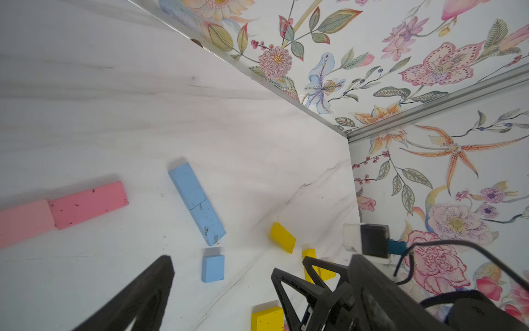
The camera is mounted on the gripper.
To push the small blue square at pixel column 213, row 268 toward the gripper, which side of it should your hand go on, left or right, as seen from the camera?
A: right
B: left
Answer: B
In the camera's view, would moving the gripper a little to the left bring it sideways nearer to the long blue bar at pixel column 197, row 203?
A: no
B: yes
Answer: B
